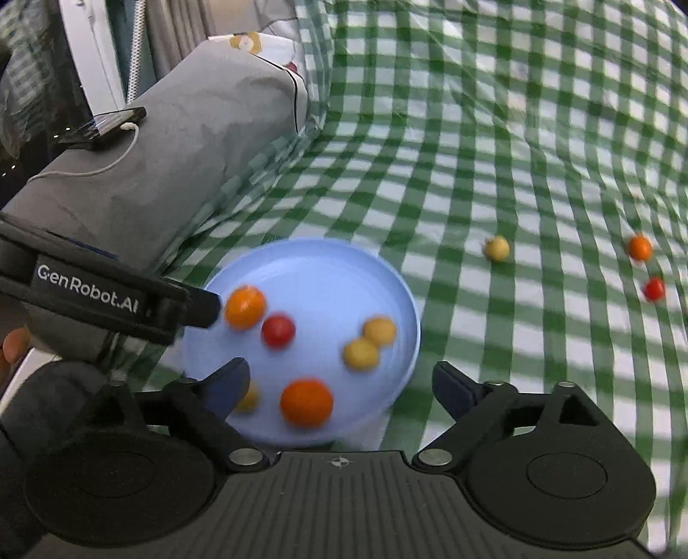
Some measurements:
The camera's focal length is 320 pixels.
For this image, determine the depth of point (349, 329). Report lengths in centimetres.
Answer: 26.8 cm
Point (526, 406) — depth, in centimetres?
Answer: 7.5 cm
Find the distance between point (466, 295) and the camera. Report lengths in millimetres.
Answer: 292 mm
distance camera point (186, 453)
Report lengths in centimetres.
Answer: 5.4 cm
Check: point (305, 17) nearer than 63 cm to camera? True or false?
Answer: True
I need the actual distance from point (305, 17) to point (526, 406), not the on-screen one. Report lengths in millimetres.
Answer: 613 mm
